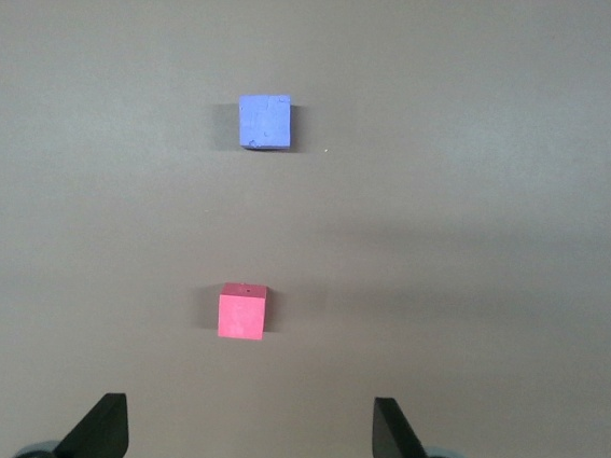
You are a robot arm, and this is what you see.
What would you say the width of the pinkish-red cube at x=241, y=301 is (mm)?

roughly 60 mm

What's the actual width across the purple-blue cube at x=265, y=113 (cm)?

roughly 5.8 cm

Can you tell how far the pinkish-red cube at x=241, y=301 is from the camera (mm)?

roughly 549 mm

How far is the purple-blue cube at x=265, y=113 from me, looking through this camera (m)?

roughly 0.499 m

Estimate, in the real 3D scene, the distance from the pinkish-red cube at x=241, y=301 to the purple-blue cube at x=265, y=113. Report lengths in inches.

roughly 9.3 in

